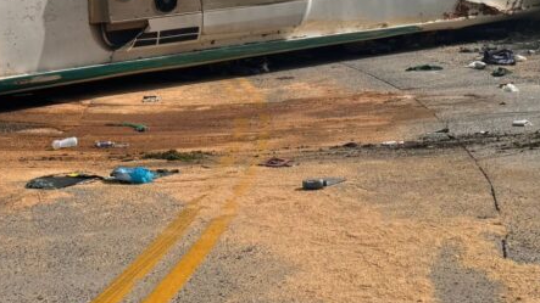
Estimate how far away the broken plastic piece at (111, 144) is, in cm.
702.0
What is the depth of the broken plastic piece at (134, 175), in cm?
545.7
